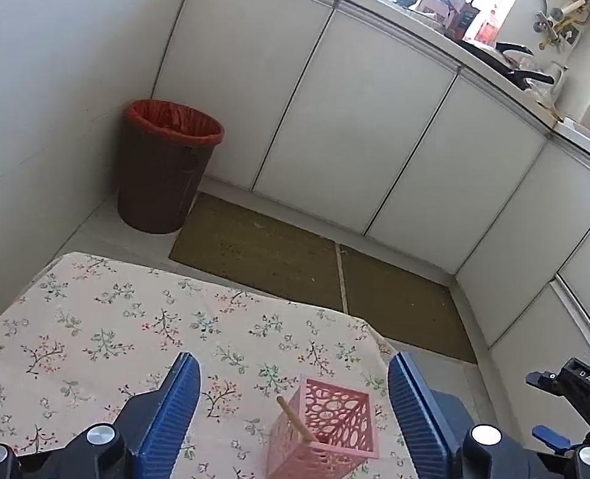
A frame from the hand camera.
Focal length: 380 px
> Compute the depth difference, the brown bin at column 167, row 167 minus the small table at column 5, row 357. (Unit: centimetres) A rough figure will do. Don't use digits.
fifty-seven centimetres
> Compute the depth difference, the surface at column 114, row 183 minus the surface at column 579, row 317. (Unit: centimetres) A rough figure will do. Don't use digits.
thirty centimetres
> Compute the depth difference, the surface at column 85, row 249 minus the surface at column 356, row 453. (Unit: centimetres) A rough figure will do. Don't use digits.
fifty-six centimetres
> Compute the depth difference, the surface at column 520, row 0 minus the surface at column 553, row 228. (Unit: centimetres) A rough figure will do. Don't use digits.
thirty-one centimetres
